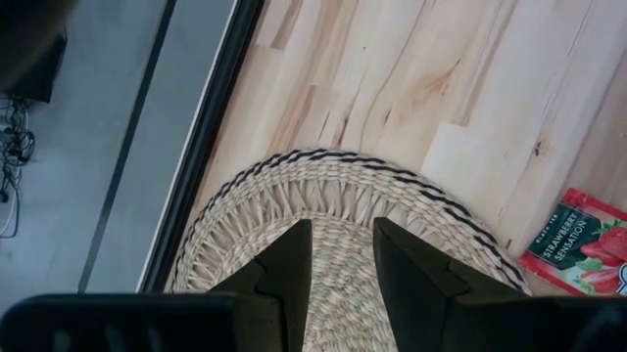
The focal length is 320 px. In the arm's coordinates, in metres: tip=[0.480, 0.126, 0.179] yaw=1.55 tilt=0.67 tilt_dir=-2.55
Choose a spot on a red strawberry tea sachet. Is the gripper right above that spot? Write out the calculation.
Red strawberry tea sachet: pixel (575, 254)
Spot straight below the gripper: (414, 236)
Offset right in the picture ≈ 0.104 m
Offset up in the picture ≈ -0.014 m
Picture right, in the arm's axes = (cos(yaw), sin(yaw)) = (cos(1.55), sin(1.55)) = (0.021, 1.000)
Picture up, in the arm's axes = (-sin(yaw), cos(yaw)) = (-1.000, 0.021)
Move = offset right * picture right + offset up * picture up = 0.104 * (0.021, 1.000) + (-0.014) * (-1.000, 0.021) = (0.016, 0.104) m
Goal = tip + move = (0.480, 0.126) + (0.016, 0.104) = (0.496, 0.230) m
Length of the move = sqrt(0.016^2 + 0.104^2) = 0.105 m
Lined up (within 0.02 m)? 0.105 >= 0.02, so no
